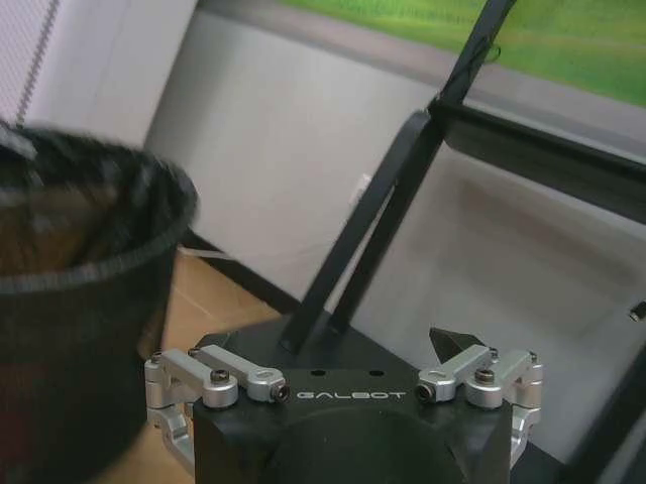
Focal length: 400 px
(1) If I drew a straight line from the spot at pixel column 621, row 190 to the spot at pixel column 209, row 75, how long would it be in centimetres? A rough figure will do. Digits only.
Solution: 108
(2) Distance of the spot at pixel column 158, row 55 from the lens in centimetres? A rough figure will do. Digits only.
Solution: 93
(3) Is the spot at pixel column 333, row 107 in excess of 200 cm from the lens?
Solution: No.
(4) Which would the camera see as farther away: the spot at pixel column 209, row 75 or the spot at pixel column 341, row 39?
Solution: spot at pixel column 209, row 75
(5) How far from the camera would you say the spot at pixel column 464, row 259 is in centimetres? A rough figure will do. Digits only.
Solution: 88
